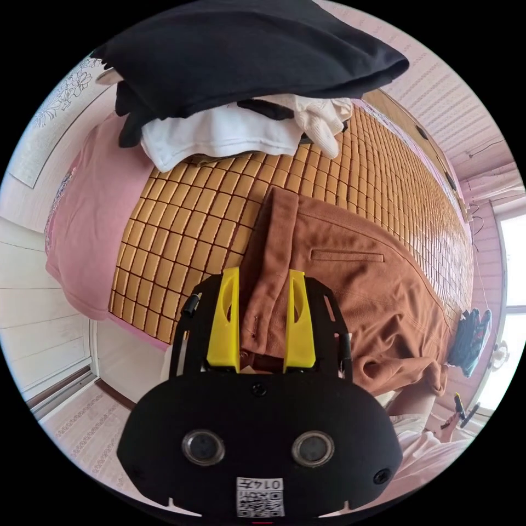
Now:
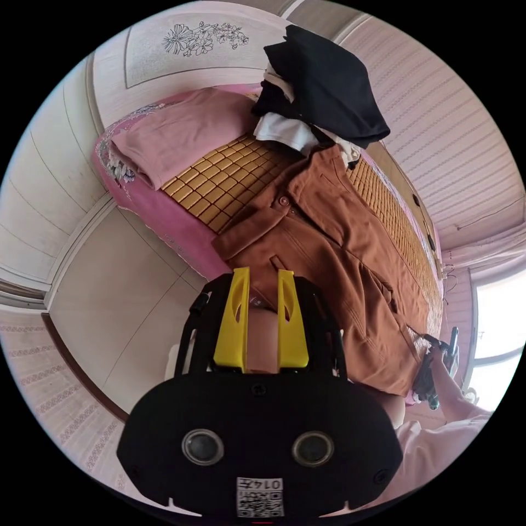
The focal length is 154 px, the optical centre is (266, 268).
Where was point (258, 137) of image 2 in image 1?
[162, 168]
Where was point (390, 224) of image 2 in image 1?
[410, 188]
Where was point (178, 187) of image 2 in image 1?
[120, 303]
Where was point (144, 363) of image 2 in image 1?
hidden
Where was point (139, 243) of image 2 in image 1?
hidden
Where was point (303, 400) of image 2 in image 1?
on the gripper
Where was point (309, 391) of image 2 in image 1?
on the gripper
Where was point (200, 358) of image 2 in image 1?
on the gripper
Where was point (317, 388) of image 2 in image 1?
on the gripper
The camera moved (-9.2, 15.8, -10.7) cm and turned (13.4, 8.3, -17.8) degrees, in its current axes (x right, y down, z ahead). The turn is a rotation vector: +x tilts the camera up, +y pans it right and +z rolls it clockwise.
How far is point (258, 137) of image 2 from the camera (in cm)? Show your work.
Match in image 1: (162, 168)
Lens distortion: too large to triangulate
Depth by eye ≈ 26.0 cm
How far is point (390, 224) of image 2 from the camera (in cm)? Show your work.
Match in image 1: (410, 188)
Lens distortion: too large to triangulate
Depth by eye ≈ 49.8 cm
